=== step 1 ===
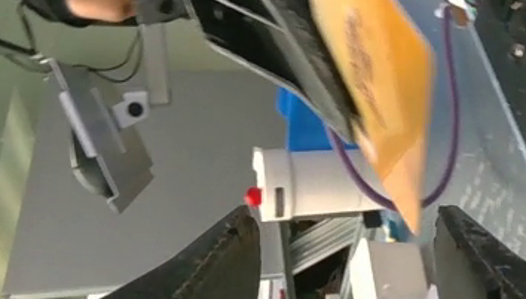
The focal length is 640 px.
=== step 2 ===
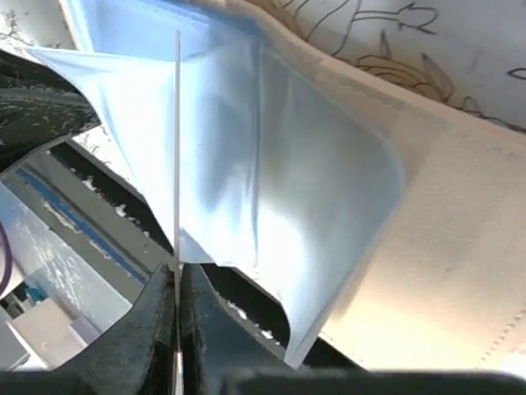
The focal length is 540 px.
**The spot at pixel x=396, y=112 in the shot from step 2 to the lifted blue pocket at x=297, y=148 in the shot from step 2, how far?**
That's roughly 0.1 feet.

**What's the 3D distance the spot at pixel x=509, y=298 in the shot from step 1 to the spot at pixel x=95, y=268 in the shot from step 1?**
About 7.8 feet apart.

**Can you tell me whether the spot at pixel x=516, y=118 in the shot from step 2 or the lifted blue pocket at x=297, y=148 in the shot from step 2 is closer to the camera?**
That's the spot at pixel x=516, y=118 in the shot from step 2.

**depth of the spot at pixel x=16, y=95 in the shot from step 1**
Looks like 11.7 feet.

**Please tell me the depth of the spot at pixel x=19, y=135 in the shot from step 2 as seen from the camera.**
Approximately 0.6 feet.

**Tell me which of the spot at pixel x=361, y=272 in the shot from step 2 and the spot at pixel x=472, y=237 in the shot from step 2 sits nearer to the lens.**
The spot at pixel x=472, y=237 in the shot from step 2 sits closer.

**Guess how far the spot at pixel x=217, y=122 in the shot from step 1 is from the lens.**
Approximately 8.9 feet.

